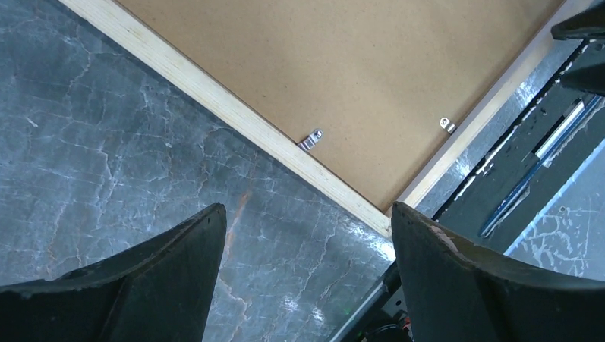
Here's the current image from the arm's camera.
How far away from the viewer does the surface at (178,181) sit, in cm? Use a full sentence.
Seen from the camera, the surface at (178,181) lies at a depth of 22.5 centimetres.

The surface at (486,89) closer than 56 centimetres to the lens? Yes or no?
yes

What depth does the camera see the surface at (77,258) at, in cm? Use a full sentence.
The camera sees the surface at (77,258) at a depth of 22.4 centimetres.

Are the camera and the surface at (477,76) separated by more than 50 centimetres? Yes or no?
no

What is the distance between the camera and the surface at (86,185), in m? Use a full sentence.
Relative to the camera, the surface at (86,185) sits at a depth of 0.209 metres.

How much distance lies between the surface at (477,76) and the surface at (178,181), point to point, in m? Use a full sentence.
In the real scene, the surface at (477,76) and the surface at (178,181) are separated by 0.244 metres, point to point.

